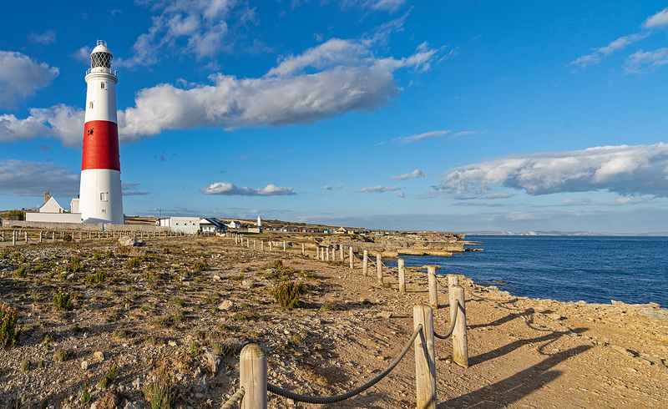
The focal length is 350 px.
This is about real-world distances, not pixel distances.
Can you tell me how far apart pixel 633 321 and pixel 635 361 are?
5.37 meters

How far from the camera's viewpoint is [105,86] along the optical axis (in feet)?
108

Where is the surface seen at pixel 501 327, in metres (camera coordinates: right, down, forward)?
(4.71, 3.47, 9.84)

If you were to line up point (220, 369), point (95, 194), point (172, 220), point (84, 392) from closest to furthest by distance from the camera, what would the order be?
1. point (84, 392)
2. point (220, 369)
3. point (95, 194)
4. point (172, 220)

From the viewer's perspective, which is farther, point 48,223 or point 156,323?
point 48,223

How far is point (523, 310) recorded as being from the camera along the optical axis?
39.4 feet

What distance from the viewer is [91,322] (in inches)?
292

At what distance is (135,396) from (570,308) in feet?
48.1

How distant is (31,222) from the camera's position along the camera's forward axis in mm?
38875

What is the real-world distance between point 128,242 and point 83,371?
22111 mm

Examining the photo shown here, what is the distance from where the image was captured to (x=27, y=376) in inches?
202

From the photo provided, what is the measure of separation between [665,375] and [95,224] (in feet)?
134

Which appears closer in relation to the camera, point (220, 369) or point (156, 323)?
point (220, 369)

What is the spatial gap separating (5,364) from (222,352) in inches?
126

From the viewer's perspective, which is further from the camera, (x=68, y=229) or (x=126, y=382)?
(x=68, y=229)

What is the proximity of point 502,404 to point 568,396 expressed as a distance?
1.42 m

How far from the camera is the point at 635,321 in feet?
38.9

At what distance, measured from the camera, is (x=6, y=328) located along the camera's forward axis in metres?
6.04

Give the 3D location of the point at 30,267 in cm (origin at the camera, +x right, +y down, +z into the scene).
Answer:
(-1123, 233, 1293)

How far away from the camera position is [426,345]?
4980 millimetres

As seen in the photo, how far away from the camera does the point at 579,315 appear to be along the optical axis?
1219 cm

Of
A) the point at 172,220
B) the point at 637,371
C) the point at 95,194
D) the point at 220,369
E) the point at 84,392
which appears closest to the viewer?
the point at 84,392

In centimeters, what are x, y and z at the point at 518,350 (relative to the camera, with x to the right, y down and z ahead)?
(431, 341, 814)
